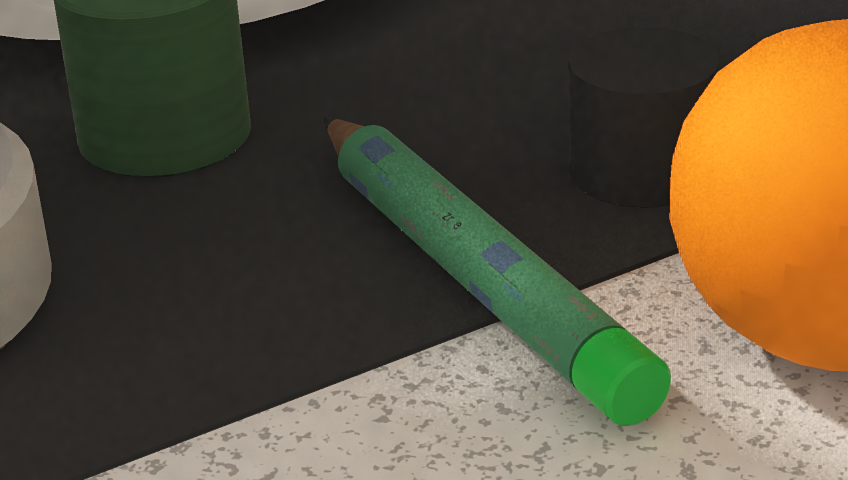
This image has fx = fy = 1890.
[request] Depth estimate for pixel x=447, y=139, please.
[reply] Pixel x=447, y=139 sits about 498 mm away.
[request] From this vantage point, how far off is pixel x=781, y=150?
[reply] The depth is 368 mm.
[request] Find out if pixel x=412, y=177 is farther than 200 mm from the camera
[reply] Yes
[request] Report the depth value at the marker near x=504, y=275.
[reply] 414 mm, roughly.
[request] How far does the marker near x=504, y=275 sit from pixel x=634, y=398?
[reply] Around 46 mm, point to point.
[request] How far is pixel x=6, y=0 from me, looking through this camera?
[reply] Roughly 568 mm from the viewpoint.
